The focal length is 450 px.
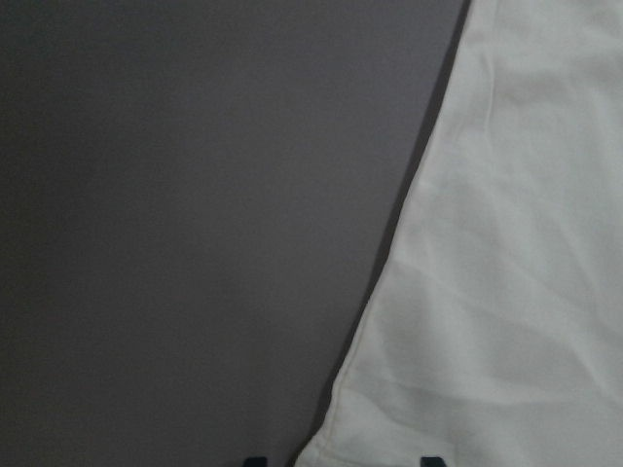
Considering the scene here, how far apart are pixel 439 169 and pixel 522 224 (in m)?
0.038

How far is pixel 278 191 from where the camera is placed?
0.165 meters

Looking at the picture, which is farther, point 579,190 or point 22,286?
point 579,190

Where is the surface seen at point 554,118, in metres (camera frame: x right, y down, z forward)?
(0.095, -0.046, 0.176)

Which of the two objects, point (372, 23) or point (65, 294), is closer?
point (65, 294)

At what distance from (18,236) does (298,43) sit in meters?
0.121

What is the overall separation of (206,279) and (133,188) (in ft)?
0.136

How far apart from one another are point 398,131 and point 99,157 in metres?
0.109

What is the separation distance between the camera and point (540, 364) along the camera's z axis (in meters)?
0.166

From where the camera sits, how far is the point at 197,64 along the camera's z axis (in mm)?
167

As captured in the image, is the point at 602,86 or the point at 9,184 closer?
the point at 9,184

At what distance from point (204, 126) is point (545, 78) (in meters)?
0.133

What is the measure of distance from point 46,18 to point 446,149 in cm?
15.5

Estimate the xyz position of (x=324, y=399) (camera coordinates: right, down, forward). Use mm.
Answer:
(4, 58, 160)

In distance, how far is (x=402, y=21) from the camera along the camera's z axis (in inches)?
6.94

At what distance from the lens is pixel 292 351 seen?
0.525 feet

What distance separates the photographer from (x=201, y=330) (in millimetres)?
158

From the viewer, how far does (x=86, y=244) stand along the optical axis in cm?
15.7

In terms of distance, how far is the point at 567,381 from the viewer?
16.7cm

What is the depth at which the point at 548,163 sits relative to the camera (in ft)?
0.572

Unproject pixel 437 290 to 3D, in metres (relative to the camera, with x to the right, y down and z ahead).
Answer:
(0.046, 0.020, 0.165)
